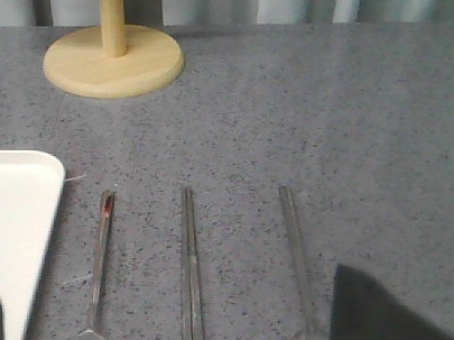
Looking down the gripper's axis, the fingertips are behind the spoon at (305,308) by 0.194m.
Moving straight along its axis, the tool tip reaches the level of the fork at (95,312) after 0.192m.
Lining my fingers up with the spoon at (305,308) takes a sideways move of 0.085m right.
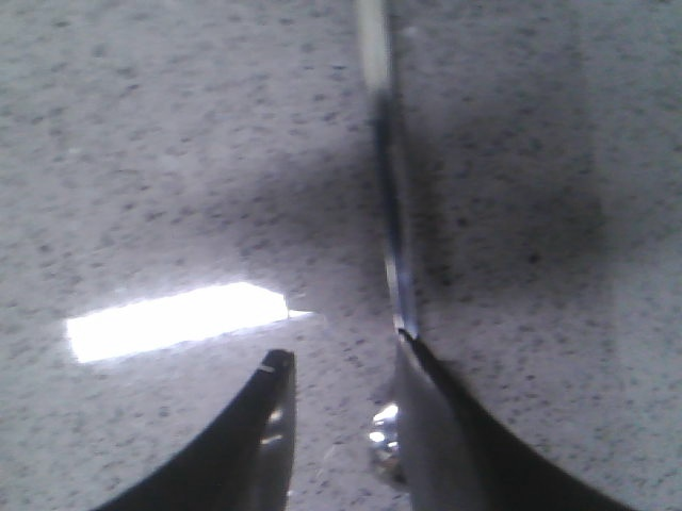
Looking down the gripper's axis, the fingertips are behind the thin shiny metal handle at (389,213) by 0.069m.
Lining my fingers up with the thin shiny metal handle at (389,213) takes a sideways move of 0.014m right.
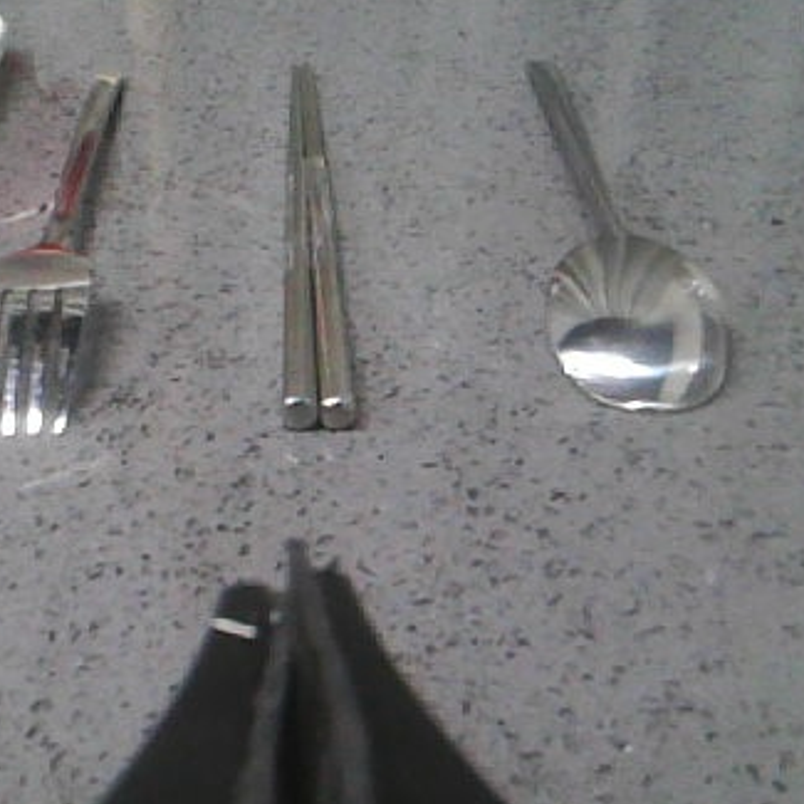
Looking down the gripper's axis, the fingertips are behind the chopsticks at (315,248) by 0.183m.
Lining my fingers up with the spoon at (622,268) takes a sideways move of 0.077m right.
